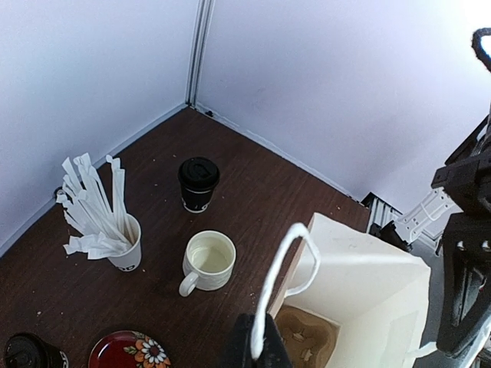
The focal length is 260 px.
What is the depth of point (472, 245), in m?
0.114
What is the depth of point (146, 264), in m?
0.490
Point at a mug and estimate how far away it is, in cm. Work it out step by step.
Position in the image: (209, 261)
Endpoints: (205, 290), (213, 230)
Size in the image = sqrt((213 - 205)**2 + (290 - 230)**2) = 61 px
Real size ~ 11.8 cm
Depth = focal length * real size / size in the image = 260 * 11.8 / 61 = 50.3 cm
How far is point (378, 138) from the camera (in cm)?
66.9
